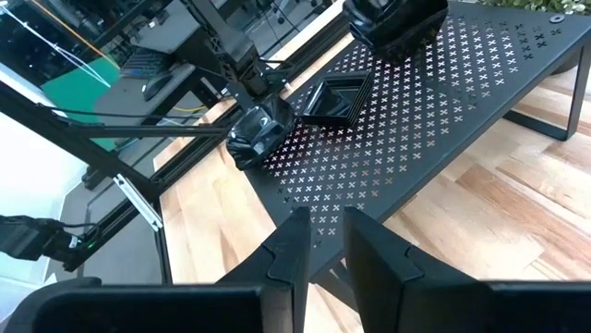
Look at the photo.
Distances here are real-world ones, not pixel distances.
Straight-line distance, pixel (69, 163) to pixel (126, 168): 3147 mm.
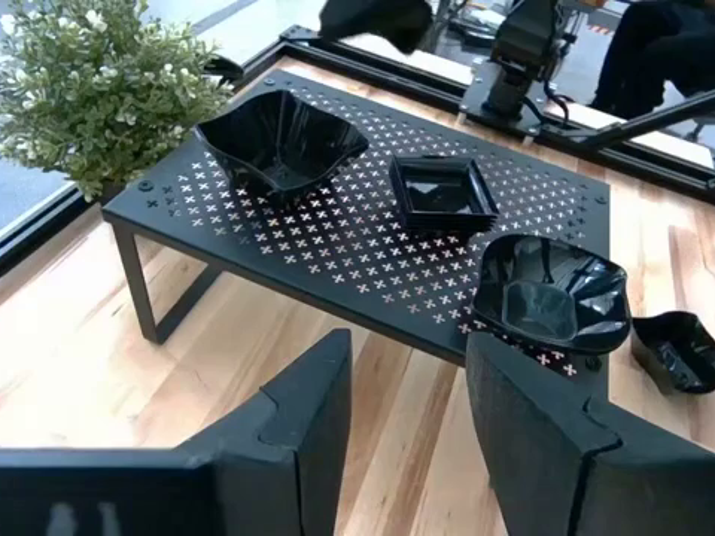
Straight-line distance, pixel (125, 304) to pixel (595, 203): 412 mm.
